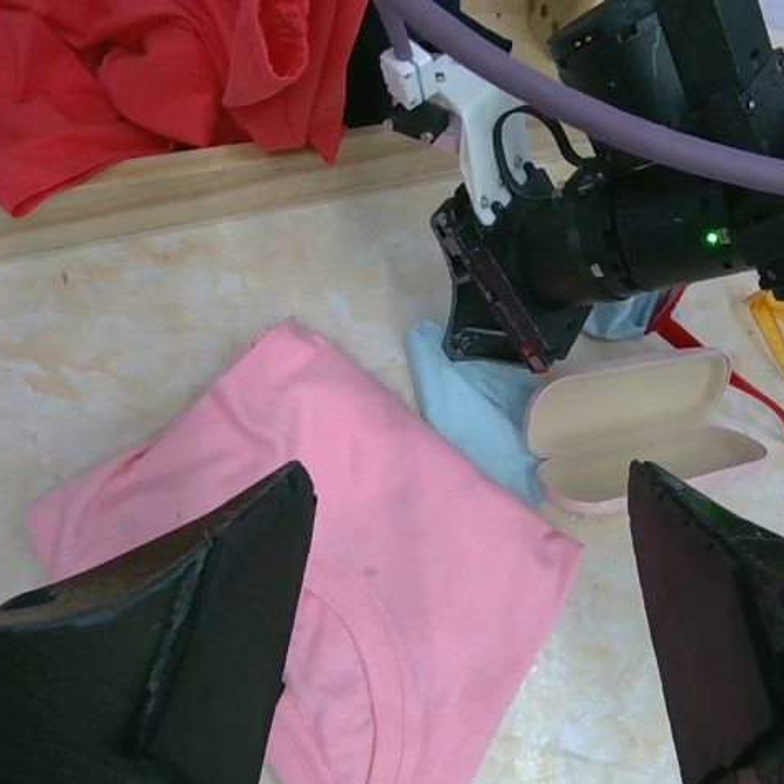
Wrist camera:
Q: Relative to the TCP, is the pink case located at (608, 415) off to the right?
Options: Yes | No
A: Yes
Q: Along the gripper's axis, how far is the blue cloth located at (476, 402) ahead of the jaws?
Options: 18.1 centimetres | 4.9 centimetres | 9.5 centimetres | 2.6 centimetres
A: 18.1 centimetres
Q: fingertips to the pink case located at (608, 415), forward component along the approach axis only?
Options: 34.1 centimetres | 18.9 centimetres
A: 18.9 centimetres
